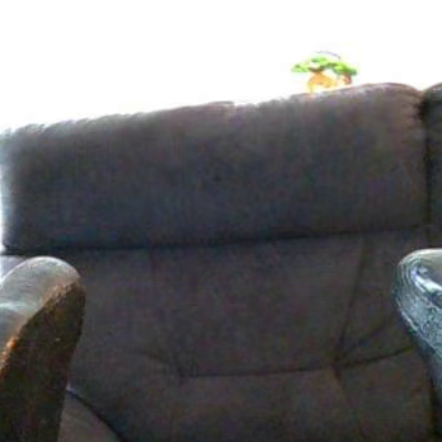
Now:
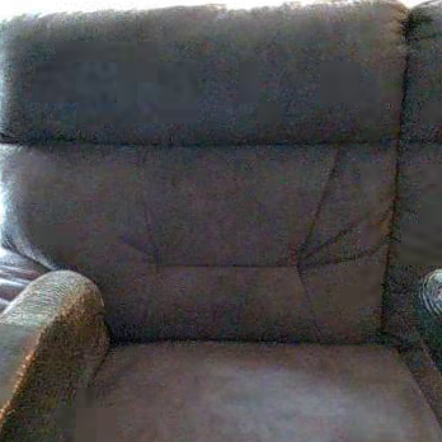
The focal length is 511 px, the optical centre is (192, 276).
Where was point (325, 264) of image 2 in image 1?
[364, 363]
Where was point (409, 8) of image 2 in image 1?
[422, 92]
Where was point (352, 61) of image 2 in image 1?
[371, 149]
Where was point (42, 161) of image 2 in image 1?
hidden
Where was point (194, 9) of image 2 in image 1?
[201, 108]
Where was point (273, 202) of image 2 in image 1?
[301, 300]
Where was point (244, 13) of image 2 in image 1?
[253, 108]
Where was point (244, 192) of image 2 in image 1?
[269, 291]
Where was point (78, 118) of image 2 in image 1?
[87, 226]
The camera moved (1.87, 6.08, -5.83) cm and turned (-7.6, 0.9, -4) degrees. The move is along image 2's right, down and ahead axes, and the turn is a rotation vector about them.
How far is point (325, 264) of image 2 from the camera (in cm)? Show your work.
In image 1: (364, 363)
Lens distortion: small
With the camera's turn undone = (364, 363) rotated by (7.6, -0.9, 4) degrees = (349, 305)
Disparity in y = 305 − 264 = 41 px
Pixels from centre = 305 − 276 = 29 px
Depth = (focal length × move down − pixels from centre × move ahead) / disparity = (511 × 6.08 − 29 × (-5.83)) / 41 = (3106.88 − (-169.07)) / 41 = 3275.95 / 41 = 79.9 cm
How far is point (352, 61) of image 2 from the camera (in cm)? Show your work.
In image 1: (371, 149)
Lens distortion: small
With the camera's turn undone = (371, 149) rotated by (7.6, -0.9, 4) degrees = (380, 88)
Disparity in x = 380 − 352 = 28 px
Pixels from centre = 380 − 192 = 188 px
Depth = (focal length × move right − pixels from centre × move ahead) / disparity = (511 × 1.87 − 188 × (-5.83)) / 28 = (955.57 − (-1096.04)) / 28 = 2051.61 / 28 = 73.3 cm
